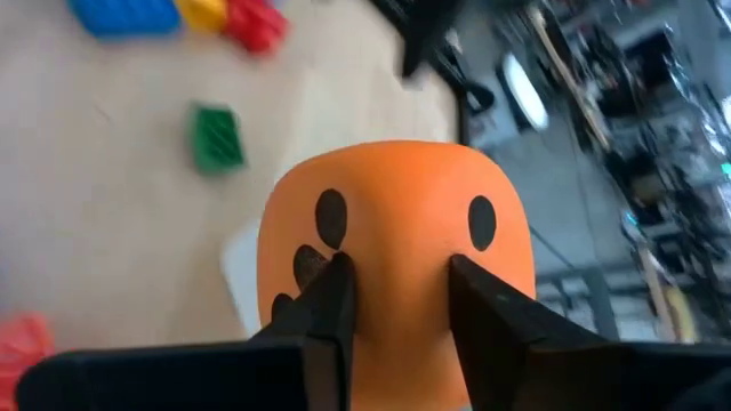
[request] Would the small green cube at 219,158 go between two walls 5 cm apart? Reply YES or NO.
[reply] YES
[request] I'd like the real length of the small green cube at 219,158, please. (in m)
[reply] 0.051
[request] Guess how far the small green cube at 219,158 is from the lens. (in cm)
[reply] 27.2
